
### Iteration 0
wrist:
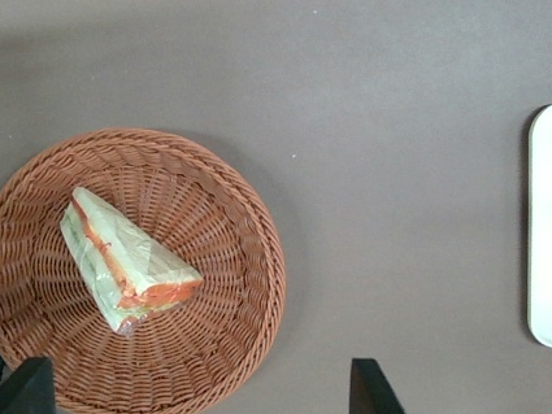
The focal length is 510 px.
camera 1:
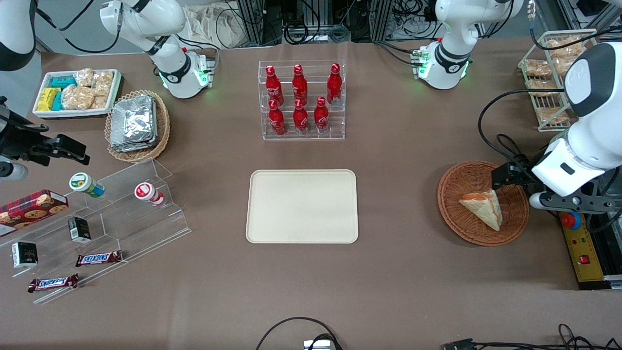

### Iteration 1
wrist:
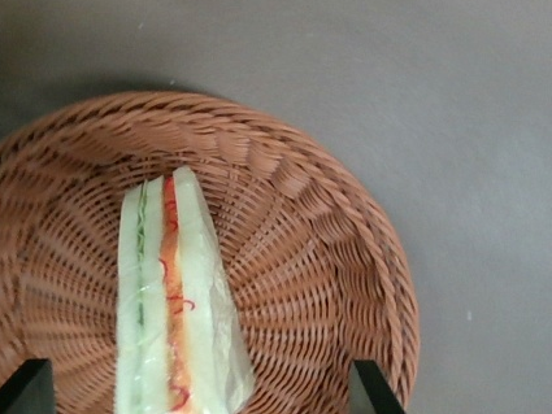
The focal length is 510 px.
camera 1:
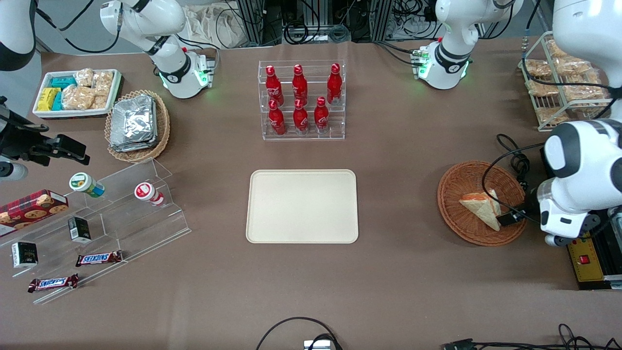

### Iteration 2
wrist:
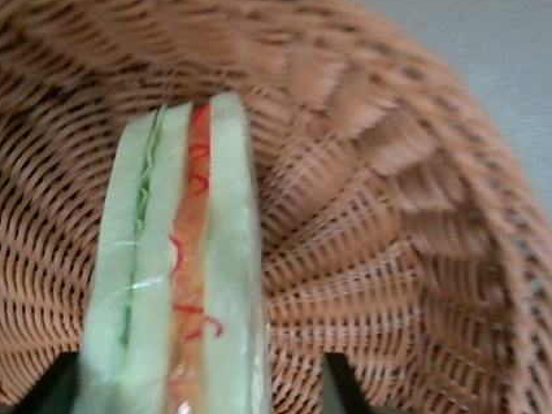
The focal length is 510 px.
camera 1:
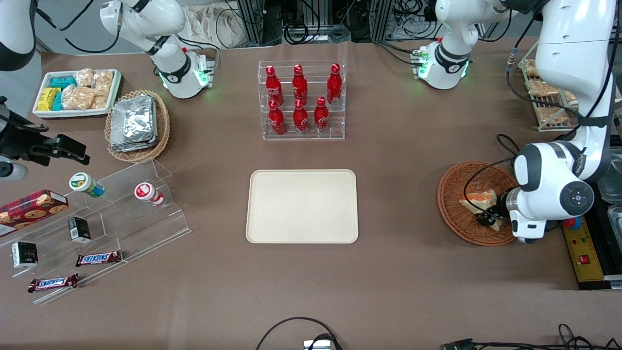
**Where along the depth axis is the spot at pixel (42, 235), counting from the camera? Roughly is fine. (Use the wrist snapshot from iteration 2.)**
About 219 millimetres.

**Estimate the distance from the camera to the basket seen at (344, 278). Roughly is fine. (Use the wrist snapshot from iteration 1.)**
Around 321 millimetres.

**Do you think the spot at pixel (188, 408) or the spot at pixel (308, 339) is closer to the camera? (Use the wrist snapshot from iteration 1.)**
Looks like the spot at pixel (188, 408).

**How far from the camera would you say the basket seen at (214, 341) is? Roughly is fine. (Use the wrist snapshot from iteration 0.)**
It's 524 millimetres away.

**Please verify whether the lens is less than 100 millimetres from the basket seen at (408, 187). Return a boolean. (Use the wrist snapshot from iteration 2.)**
False

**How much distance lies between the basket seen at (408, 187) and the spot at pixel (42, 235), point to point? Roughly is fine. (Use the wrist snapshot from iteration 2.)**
Looks like 158 millimetres.

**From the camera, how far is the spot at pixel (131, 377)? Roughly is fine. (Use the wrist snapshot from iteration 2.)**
135 millimetres from the camera.

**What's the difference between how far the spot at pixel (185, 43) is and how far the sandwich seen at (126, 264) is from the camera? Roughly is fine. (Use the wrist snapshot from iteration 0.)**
My estimate is 81 millimetres.

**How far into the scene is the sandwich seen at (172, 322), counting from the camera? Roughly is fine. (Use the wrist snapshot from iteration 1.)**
About 241 millimetres.

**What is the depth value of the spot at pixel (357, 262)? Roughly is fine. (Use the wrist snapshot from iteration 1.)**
Depth: 299 millimetres.

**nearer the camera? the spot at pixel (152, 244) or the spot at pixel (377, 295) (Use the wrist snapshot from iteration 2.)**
The spot at pixel (152, 244), it seems.

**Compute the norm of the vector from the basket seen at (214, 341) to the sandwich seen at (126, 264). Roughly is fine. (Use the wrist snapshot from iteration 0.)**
The distance is about 161 millimetres.

